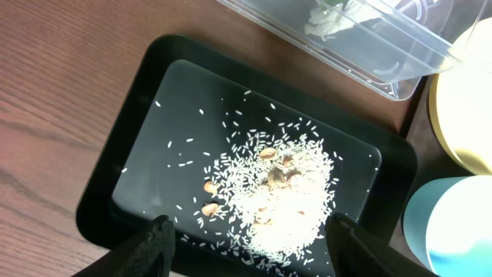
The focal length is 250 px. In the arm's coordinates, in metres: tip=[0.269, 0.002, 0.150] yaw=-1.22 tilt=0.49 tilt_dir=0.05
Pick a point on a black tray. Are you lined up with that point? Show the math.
Black tray: pixel (190, 78)
Spot straight below the gripper: (222, 173)
Error right in the image ≈ -0.033 m
Error up in the image ≈ 0.094 m
Image right, in the arm's axes = (cos(yaw), sin(yaw)) = (cos(-1.22), sin(-1.22)) = (0.344, -0.939)
Image up, in the arm's axes = (-sin(yaw), cos(yaw)) = (0.939, 0.344)
Move = error right * image right + error up * image up = -0.033 * (0.344, -0.939) + 0.094 * (0.939, 0.344) = (0.077, 0.063) m
Target = tip + move = (0.269, 0.002) + (0.077, 0.063) = (0.346, 0.065) m
Distance to move = sqrt(0.077^2 + 0.063^2) = 0.099 m
Lined up (within 0.02 m)? 0.099 >= 0.02, so no
